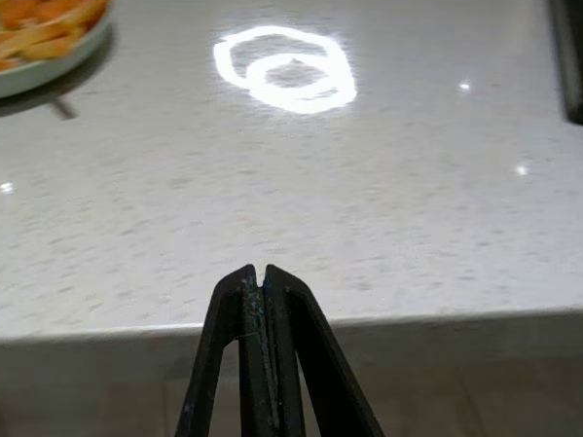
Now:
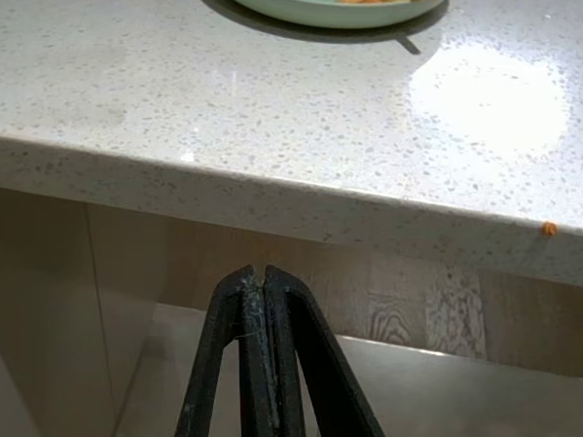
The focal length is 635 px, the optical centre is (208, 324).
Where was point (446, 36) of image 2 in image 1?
[109, 87]
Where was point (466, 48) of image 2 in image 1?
[135, 100]
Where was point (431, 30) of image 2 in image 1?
[91, 82]
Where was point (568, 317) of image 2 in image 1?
hidden
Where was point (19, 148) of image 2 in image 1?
out of view
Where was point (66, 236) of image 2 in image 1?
out of view
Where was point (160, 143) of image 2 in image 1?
out of view
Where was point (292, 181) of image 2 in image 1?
out of view
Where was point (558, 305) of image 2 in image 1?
hidden
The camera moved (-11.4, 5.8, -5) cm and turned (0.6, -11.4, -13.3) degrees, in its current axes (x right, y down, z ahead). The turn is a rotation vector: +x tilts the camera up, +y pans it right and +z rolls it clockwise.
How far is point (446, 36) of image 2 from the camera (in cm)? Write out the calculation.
Match in image 1: (109, 87)
Lens distortion: small
Without the rotation = (109, 87) rotated by (-0.6, 11.4, 13.3) degrees = (291, 93)
Parallax in x = 291 - 446 = -155 px
Pixels from centre = 291 - 208 = 83 px
Depth = (focal length × move right - pixels from centre × move ahead) / parallax = (635 × (-11.4) - 83 × (-5)) / (-155) = (-7239 - (-415)) / (-155) = -6824 / (-155) = 44.0 cm
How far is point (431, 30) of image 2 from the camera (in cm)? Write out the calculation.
Match in image 1: (91, 82)
Lens distortion: small
Without the rotation = (91, 82) rotated by (-0.6, 11.4, 13.3) degrees = (275, 86)
Parallax in x = 275 - 431 = -156 px
Pixels from centre = 275 - 208 = 67 px
Depth = (focal length × move right - pixels from centre × move ahead) / parallax = (635 × (-11.4) - 67 × (-5)) / (-156) = (-7239 - (-335)) / (-156) = -6904 / (-156) = 44.3 cm
